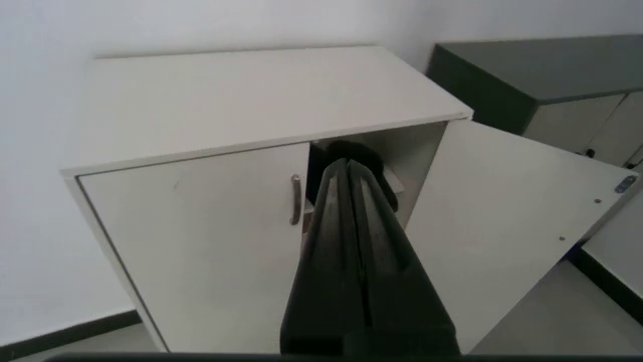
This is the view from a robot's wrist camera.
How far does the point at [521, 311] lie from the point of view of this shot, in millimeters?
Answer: Roughly 1208 millimeters.
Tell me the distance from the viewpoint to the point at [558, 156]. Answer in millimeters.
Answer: Roughly 463 millimeters.
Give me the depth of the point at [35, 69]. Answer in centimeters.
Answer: Roughly 51.2 centimeters.
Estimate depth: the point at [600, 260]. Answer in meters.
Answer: Roughly 1.359 meters.
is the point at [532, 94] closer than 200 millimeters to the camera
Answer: No.
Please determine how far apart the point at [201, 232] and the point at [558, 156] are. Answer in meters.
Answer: Roughly 0.506 meters.
